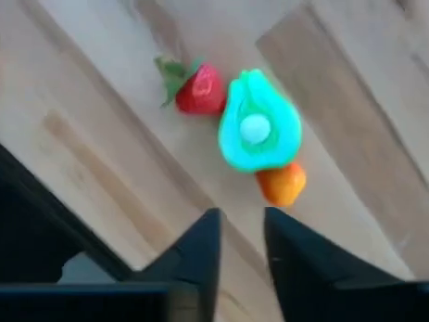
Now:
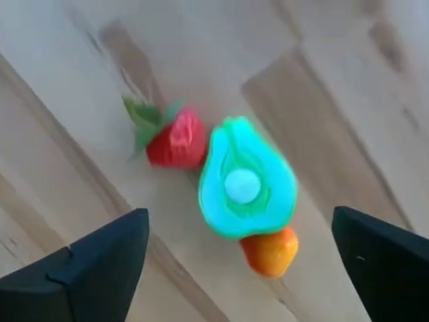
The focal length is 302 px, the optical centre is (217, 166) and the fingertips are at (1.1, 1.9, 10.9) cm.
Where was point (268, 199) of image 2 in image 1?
[277, 140]
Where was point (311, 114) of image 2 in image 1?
[321, 64]
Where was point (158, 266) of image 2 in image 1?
[189, 198]
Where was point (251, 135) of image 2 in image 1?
[263, 85]
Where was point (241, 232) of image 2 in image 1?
[253, 166]
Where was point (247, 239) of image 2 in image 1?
[260, 173]
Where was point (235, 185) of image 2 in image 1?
[249, 128]
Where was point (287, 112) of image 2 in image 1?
[299, 63]
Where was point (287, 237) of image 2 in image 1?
[294, 171]
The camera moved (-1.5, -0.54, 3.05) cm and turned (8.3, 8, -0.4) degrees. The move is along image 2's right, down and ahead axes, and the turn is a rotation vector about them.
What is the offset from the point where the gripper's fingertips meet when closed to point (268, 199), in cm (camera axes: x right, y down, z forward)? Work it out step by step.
Match in image 1: (277, 140)
Lens distortion: small
Corrected for the turn = (277, 140) rotated by (-8.3, -8, 0.4) degrees = (234, 184)
Shift in x = 234 − 268 = -34 px
Pixels from centre = 234 − 217 = 17 px
Depth = (focal length × move right − pixels from centre × move ahead) / shift = (302 × (-1.5) − 17 × 3.05) / (-34) = (-453 − 51.85) / (-34) = -504.85 / (-34) = 14.8 cm
Right of the camera = (x − centre x) × depth / focal length = (268 − 217) × 14.8 / 302 = 2.5 cm
Down from the camera = (y − centre y) × depth / focal length = (199 − 166) × 14.8 / 302 = 1.6 cm
From the fingertips = (right, down, depth) − fingertips = (2.5, 1.6, 14.8) − (1.1, 1.9, 10.9) = (1.4, -0.3, 3.9) cm
Between the fingers? no
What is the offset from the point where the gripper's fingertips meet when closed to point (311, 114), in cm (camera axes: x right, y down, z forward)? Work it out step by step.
Match in image 1: (321, 64)
Lens distortion: small
Corrected for the turn = (321, 64) rotated by (-8.3, -8, 0.4) degrees = (273, 114)
Shift in x = 273 − 311 = -38 px
Pixels from centre = 273 − 217 = 56 px
Depth = (focal length × move right − pixels from centre × move ahead) / shift = (302 × (-1.5) − 56 × 3.05) / (-38) = (-453 − 170.8) / (-38) = -623.8 / (-38) = 16.4 cm
Right of the camera = (x − centre x) × depth / focal length = (311 − 217) × 16.4 / 302 = 5.1 cm
Down from the camera = (y − centre y) × depth / focal length = (114 − 166) × 16.4 / 302 = -2.8 cm
From the fingertips = (right, down, depth) − fingertips = (5.1, -2.8, 16.4) − (1.1, 1.9, 10.9) = (4.0, -4.7, 5.5) cm
Between the fingers? no
